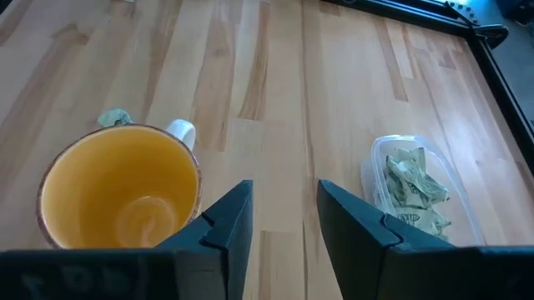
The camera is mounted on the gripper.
[request] From the viewpoint of someone looking back toward the camera, is the cup at 119,195 on their left or right?
[reply] right
[request] Which side of the photo is the cup at 119,195 not on, left or right?
[reply] right
